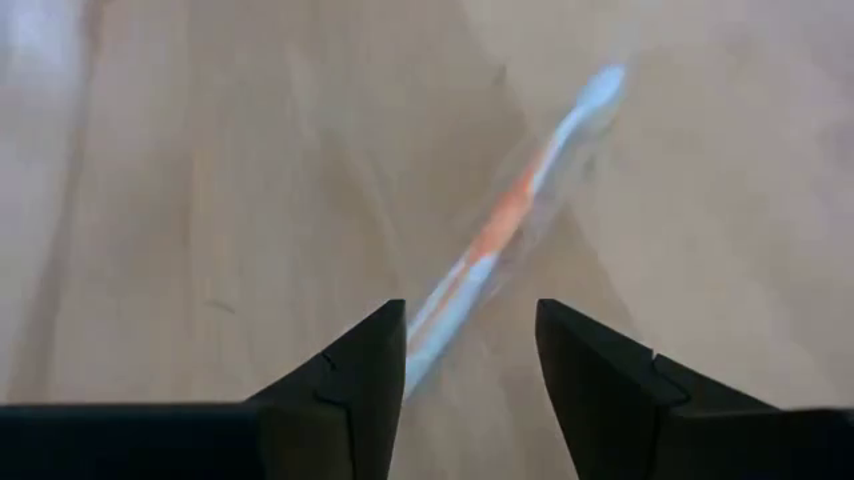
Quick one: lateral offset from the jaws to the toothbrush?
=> 0.8 centimetres to the left
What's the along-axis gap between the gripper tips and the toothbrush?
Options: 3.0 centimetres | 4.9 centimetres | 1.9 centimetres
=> 3.0 centimetres
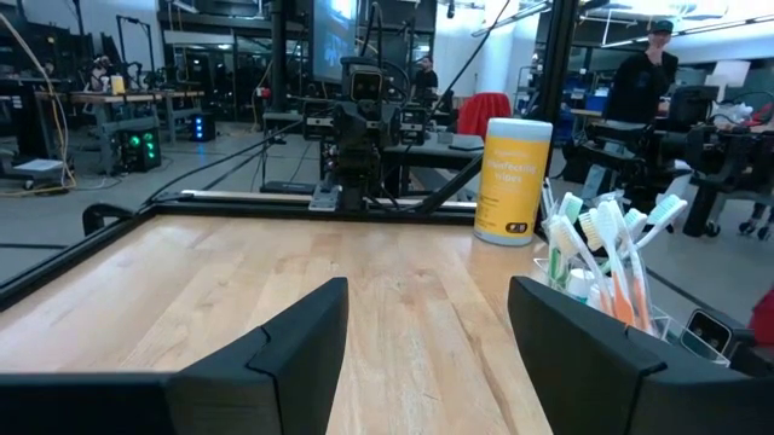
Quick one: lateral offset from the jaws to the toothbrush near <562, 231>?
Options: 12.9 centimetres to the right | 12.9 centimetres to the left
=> 12.9 centimetres to the right
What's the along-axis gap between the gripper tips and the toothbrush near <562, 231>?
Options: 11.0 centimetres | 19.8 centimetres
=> 19.8 centimetres
